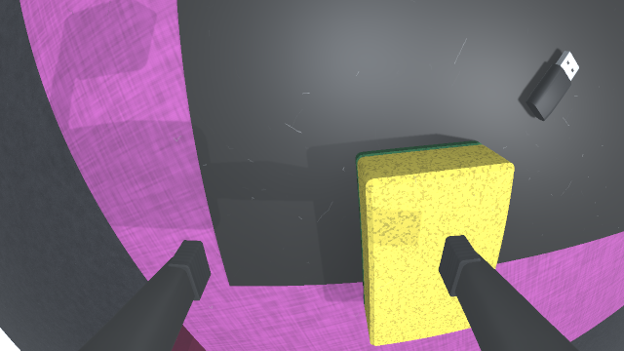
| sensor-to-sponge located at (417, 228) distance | 11 cm |
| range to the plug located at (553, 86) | 11 cm |
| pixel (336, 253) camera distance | 16 cm |
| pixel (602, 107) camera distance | 12 cm |
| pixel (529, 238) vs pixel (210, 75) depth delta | 3 cm |
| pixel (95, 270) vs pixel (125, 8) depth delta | 125 cm |
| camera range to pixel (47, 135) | 107 cm |
